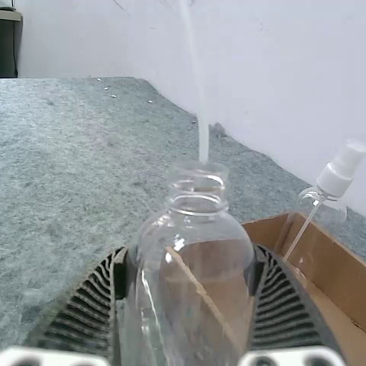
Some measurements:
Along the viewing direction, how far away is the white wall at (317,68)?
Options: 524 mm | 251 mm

524 mm

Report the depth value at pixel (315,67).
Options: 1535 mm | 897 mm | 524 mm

524 mm

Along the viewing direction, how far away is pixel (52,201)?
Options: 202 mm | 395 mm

395 mm

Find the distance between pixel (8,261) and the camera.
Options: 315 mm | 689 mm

315 mm

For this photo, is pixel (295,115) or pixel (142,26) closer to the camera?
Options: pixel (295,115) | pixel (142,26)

pixel (295,115)

